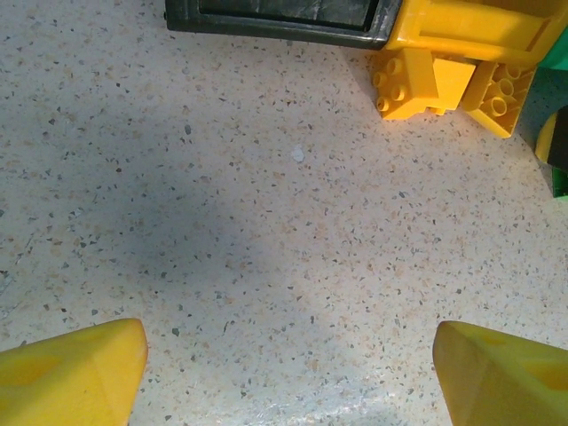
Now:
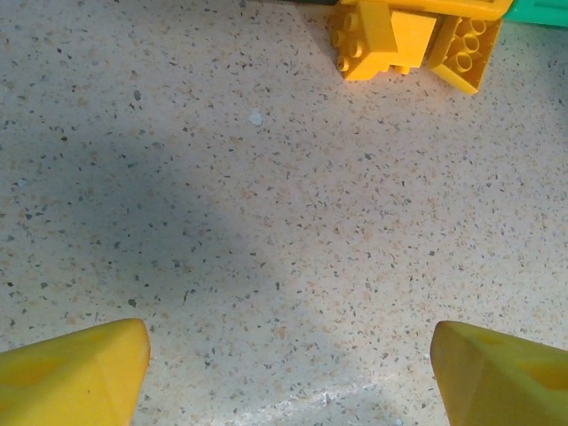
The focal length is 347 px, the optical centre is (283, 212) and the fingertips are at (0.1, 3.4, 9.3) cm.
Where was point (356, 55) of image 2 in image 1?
[398, 99]
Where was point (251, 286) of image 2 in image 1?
[287, 319]
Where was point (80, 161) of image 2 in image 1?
[132, 193]
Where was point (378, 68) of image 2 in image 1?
[416, 110]
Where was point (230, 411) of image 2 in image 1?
out of view
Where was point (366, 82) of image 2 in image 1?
[403, 121]
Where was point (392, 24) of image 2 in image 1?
[434, 70]
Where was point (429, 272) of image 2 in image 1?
[456, 310]
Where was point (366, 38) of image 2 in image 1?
[410, 83]
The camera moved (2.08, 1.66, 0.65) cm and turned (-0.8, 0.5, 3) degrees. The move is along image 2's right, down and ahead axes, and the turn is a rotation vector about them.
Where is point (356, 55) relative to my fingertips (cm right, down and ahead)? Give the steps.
Same point in image 1: (398, 99)
Lens distortion: small
Without the rotation = (398, 99) rotated by (0.8, -0.5, -3) degrees = (389, 88)
Shift in x = 389 - 356 = 33 px
Pixels from centre = 389 - 283 = 106 px
Depth = (focal length × move right - pixels from centre × move ahead) / shift = (347 × 2.08 - 106 × 0.65) / 33 = (721.76 - 68.9) / 33 = 652.86 / 33 = 19.8 cm
Right of the camera = (x - centre x) × depth / focal length = (356 - 283) × 19.8 / 347 = 4.2 cm
Down from the camera = (y - centre y) × depth / focal length = (55 - 212) × 19.8 / 347 = -9.0 cm
From the fingertips = (right, down, depth) - fingertips = (4.2, -9.0, 19.8) - (0.1, 3.4, 9.3) = (4.1, -12.4, 10.5) cm
If I closed now, would that point be between the fingertips? no
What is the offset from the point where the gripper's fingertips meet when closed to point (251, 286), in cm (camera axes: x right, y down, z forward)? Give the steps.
Same point in image 1: (287, 319)
Lens distortion: small
Without the rotation = (287, 319) rotated by (0.8, -0.5, -3) degrees = (289, 313)
Shift in x = 289 - 251 = 38 px
Pixels from centre = 289 - 283 = 6 px
Depth = (focal length × move right - pixels from centre × move ahead) / shift = (347 × 2.08 - 6 × 0.65) / 38 = (721.76 - 3.9) / 38 = 717.86 / 38 = 18.9 cm
Right of the camera = (x - centre x) × depth / focal length = (251 - 283) × 18.9 / 347 = -1.7 cm
Down from the camera = (y - centre y) × depth / focal length = (286 - 212) × 18.9 / 347 = 4.0 cm
From the fingertips = (right, down, depth) - fingertips = (-1.7, 4.0, 18.9) - (0.1, 3.4, 9.3) = (-1.8, 0.6, 9.6) cm
If I closed now, would that point be between the fingertips? no
